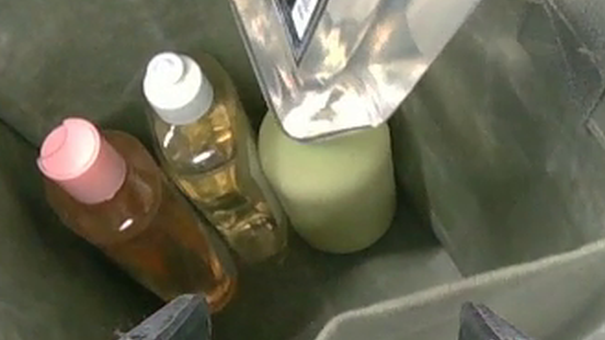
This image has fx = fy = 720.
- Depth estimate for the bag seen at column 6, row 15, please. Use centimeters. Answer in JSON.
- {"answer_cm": 30.8}
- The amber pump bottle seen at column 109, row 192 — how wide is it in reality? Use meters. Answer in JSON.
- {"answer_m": 0.046}
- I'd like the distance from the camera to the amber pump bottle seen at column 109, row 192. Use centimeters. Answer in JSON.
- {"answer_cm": 34.2}
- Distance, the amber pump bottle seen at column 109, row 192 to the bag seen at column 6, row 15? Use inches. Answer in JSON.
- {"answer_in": 3.5}
